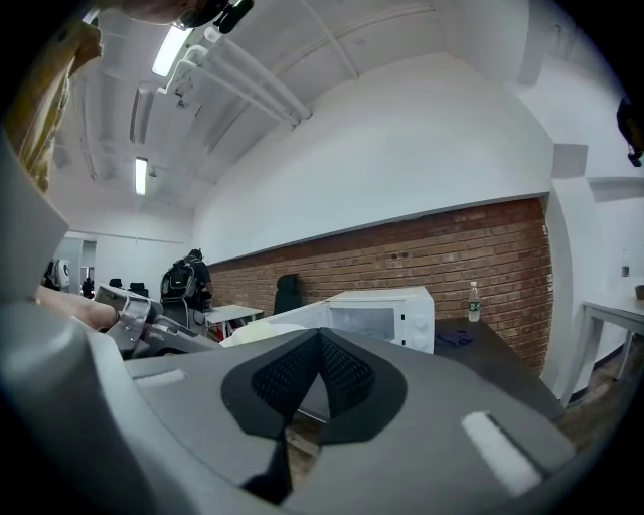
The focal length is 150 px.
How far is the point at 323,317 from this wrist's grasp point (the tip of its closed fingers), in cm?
57.6

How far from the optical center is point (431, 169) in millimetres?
748

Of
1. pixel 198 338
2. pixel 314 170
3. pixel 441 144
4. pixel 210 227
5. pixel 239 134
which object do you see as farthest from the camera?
pixel 210 227

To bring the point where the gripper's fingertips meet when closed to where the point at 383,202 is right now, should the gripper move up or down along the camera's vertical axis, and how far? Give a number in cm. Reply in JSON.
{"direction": "up", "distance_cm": 38.8}

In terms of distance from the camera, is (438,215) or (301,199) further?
(301,199)

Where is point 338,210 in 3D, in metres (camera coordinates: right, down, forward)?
(0.117, -0.323, 1.083)

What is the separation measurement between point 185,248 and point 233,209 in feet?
9.544

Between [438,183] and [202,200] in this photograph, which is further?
[202,200]

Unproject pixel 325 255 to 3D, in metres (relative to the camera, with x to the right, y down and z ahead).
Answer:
(0.025, 0.010, 1.279)

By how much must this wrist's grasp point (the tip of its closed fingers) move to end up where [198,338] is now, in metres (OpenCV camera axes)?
(-0.150, 0.053, 0.040)

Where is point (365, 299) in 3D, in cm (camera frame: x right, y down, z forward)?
(18.0, 18.6, 60.7)

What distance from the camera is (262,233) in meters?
1.566

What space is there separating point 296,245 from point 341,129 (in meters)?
1.154

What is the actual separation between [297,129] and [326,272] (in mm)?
1587

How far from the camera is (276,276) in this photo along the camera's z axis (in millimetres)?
1602

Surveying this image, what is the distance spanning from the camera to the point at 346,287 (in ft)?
3.806

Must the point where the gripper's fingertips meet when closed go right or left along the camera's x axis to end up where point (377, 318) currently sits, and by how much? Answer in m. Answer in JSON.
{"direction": "right", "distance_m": 0.255}

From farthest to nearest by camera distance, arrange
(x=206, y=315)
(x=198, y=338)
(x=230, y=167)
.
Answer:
1. (x=230, y=167)
2. (x=206, y=315)
3. (x=198, y=338)

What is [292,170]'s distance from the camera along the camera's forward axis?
137.9 cm

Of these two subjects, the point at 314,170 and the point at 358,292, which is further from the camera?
the point at 314,170

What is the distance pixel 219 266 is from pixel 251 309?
1322 mm

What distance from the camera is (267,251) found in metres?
1.709

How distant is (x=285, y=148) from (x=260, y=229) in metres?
0.964

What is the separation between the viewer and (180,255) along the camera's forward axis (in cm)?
326.9

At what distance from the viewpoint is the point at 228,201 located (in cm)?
213.6

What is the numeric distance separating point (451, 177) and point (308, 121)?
1.489 metres

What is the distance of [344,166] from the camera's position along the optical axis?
1.071m
